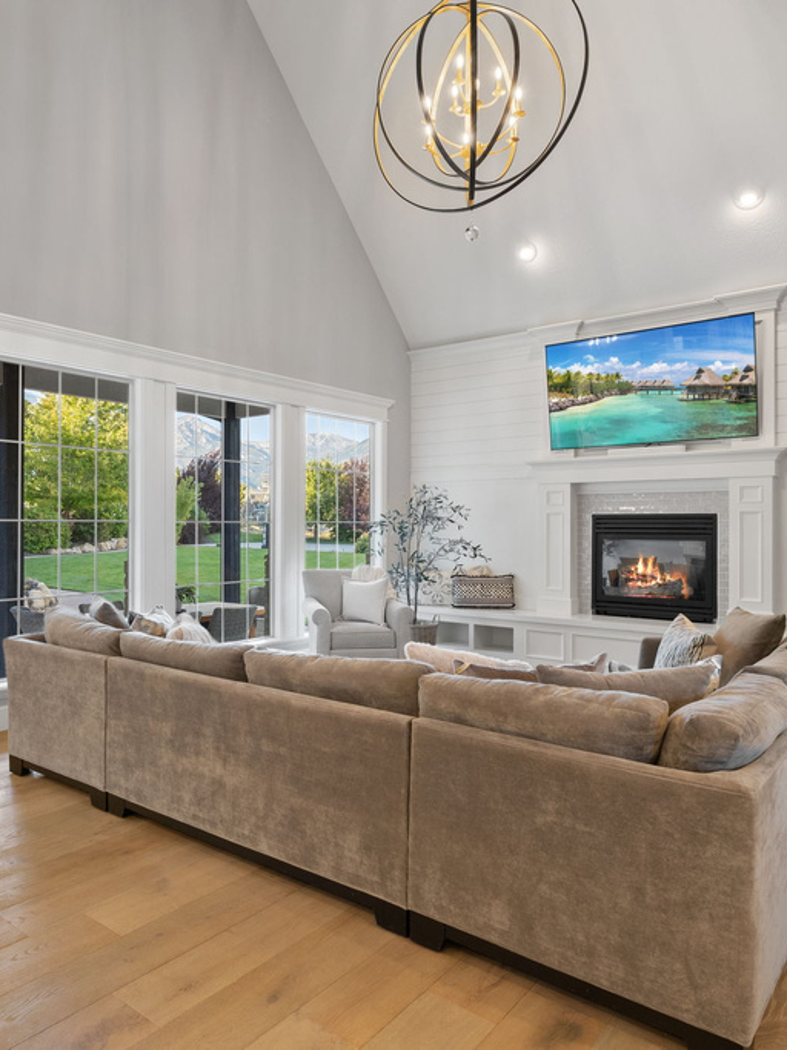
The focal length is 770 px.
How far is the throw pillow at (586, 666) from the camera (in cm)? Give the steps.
Edges: (561, 667), (607, 653)
Actual span: about 16.8 cm
Span in pixels = sqrt((607 - 561)^2 + (667 - 653)^2) = 48 px
Depth = focal length * actual span / span in pixels = 770 * 16.8 / 48 = 269.5 cm
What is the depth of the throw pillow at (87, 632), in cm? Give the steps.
Edges: (43, 623), (119, 641)
Actual span: about 35.3 cm
Span in pixels = sqrt((119 - 43)^2 + (641 - 623)^2) = 78 px
Depth = focal length * actual span / span in pixels = 770 * 35.3 / 78 = 348.5 cm
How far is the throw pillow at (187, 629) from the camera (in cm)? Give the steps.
Edges: (165, 636), (216, 641)
Actual span: about 23.9 cm
Span in pixels = sqrt((216 - 165)^2 + (641 - 636)^2) = 51 px
Depth = focal length * actual span / span in pixels = 770 * 23.9 / 51 = 360.8 cm
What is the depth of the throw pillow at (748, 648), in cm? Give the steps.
Edges: (721, 662), (785, 616)
Actual span: about 32.1 cm
Span in pixels = sqrt((785 - 721)^2 + (662 - 616)^2) = 79 px
Depth = focal length * actual span / span in pixels = 770 * 32.1 / 79 = 312.9 cm
